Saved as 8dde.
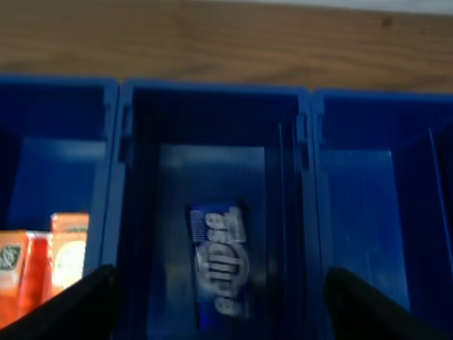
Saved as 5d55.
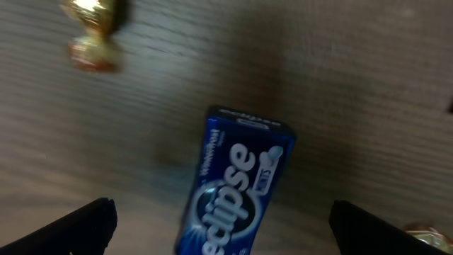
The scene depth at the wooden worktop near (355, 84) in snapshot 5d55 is eleven centimetres.
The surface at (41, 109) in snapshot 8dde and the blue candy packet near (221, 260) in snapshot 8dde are fourteen centimetres apart.
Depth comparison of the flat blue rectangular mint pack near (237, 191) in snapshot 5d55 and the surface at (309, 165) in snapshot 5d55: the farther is the surface at (309, 165) in snapshot 5d55.
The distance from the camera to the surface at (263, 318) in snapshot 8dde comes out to twenty centimetres.
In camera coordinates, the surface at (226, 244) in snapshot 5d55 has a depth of eleven centimetres.
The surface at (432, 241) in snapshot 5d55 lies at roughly thirteen centimetres from the camera.
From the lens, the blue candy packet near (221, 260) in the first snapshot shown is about nineteen centimetres away.
